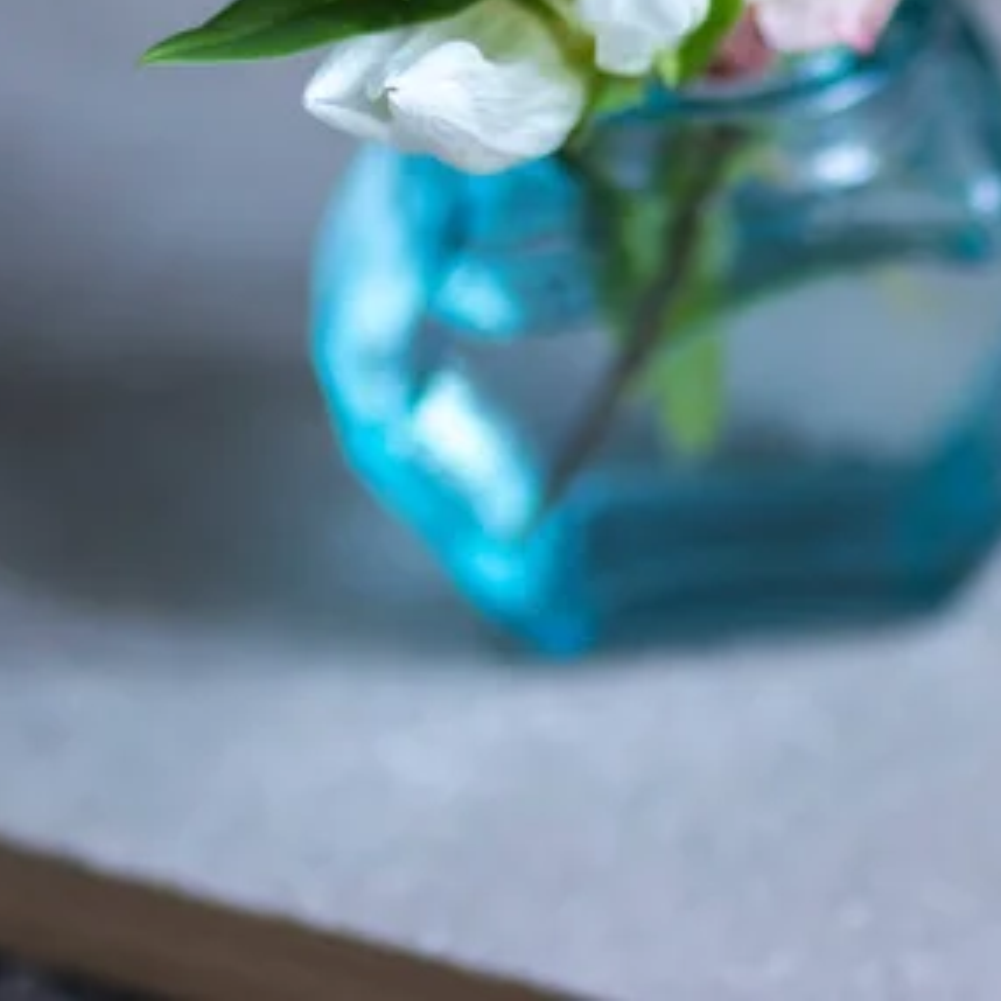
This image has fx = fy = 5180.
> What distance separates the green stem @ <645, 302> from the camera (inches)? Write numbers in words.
twenty inches
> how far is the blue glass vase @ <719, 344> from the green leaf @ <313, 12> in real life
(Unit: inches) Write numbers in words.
three inches
